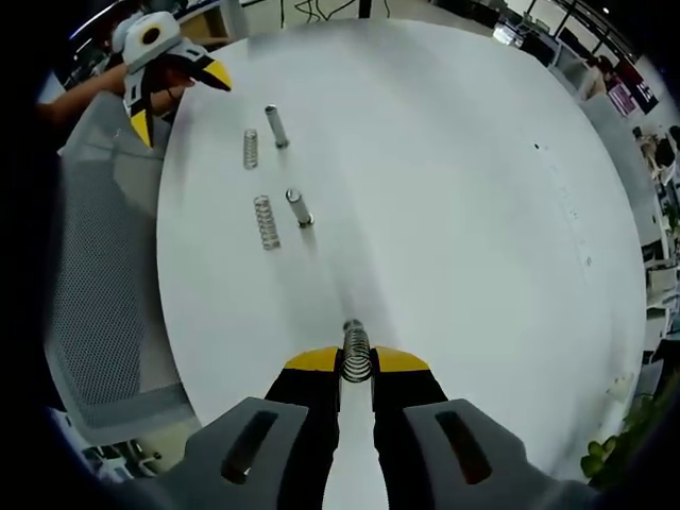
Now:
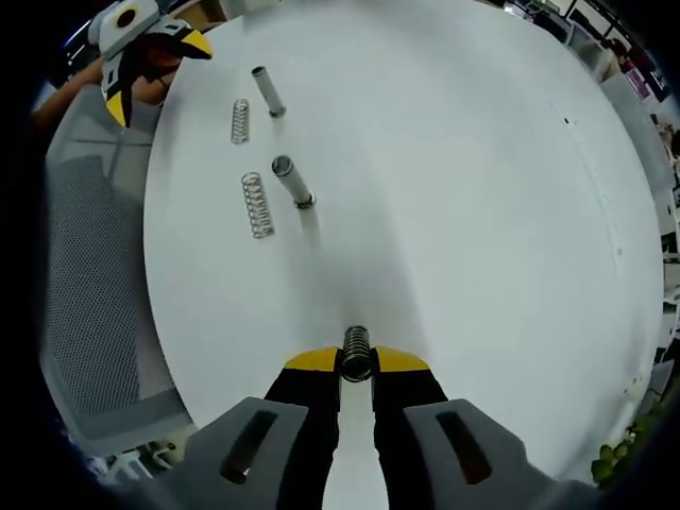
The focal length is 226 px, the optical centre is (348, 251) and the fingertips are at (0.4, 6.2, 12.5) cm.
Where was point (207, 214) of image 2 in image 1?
[222, 227]
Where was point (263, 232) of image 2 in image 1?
[271, 245]
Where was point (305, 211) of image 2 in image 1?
[305, 230]
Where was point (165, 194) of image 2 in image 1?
[179, 209]
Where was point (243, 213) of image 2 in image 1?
[254, 228]
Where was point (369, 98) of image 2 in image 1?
[359, 134]
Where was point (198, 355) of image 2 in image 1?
[206, 351]
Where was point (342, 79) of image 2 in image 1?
[338, 115]
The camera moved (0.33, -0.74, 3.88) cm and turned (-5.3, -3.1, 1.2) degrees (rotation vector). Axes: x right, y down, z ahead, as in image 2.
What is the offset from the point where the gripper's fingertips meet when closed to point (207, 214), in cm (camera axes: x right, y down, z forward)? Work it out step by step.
Same point in image 1: (222, 227)
Lens distortion: too large to triangulate
Estimated depth ~ 16.5 cm
Right of the camera ~ -12.1 cm
Down from the camera ~ -3.2 cm
Offset = (right, down, depth) - fingertips = (-12.1, -3.2, 16.5) - (0.4, 6.2, 12.5) = (-12.5, -9.4, 4.0) cm
Between the fingers? no
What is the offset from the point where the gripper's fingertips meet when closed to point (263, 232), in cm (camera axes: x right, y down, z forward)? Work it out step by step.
Same point in image 1: (271, 245)
Lens distortion: small
Without the rotation = (271, 245) rotated by (5.3, 3.1, -1.2) degrees = (284, 226)
Disparity in x = 284 - 263 = 21 px
Pixels from centre = 284 - 348 = -64 px
Depth = (focal length * move right - pixels from centre * move ahead) / disparity = (226 * 0.33 - (-64) * 3.88) / 21 = (74.58 - (-248.32)) / 21 = 322.9 / 21 = 15.4 cm
Right of the camera ~ -6.1 cm
Down from the camera ~ -1.3 cm
Offset = (right, down, depth) - fingertips = (-6.1, -1.3, 15.4) - (0.4, 6.2, 12.5) = (-6.5, -7.5, 2.9) cm
Between the fingers? no
